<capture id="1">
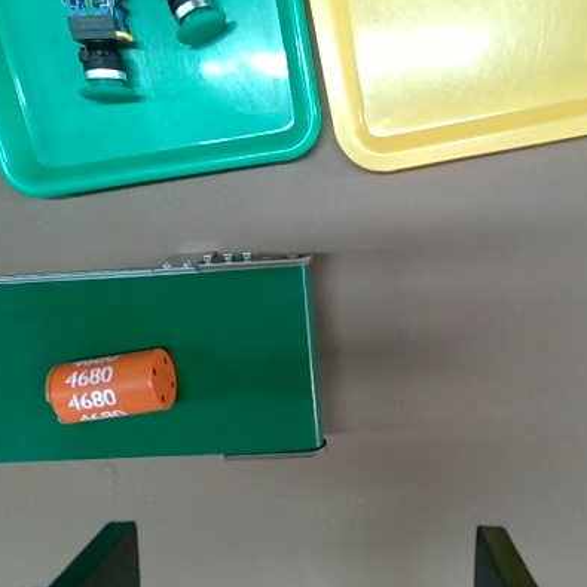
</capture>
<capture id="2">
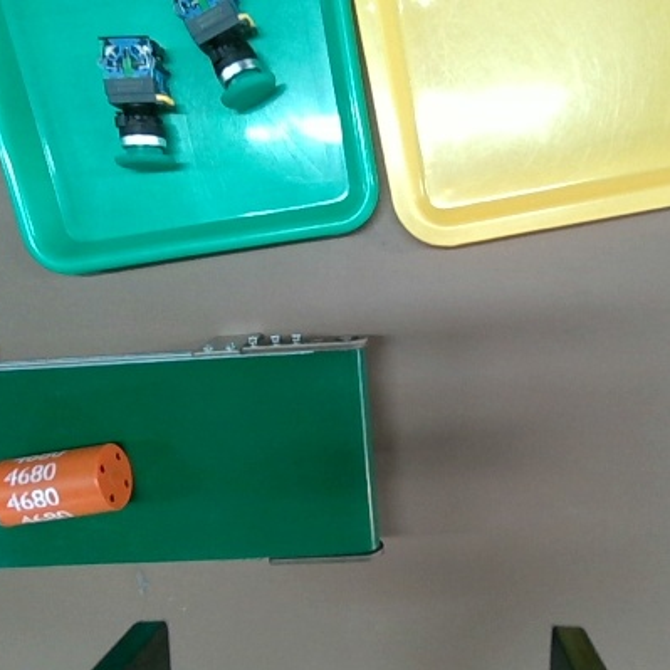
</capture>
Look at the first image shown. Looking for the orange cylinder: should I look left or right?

left

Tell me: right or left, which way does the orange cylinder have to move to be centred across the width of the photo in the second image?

right

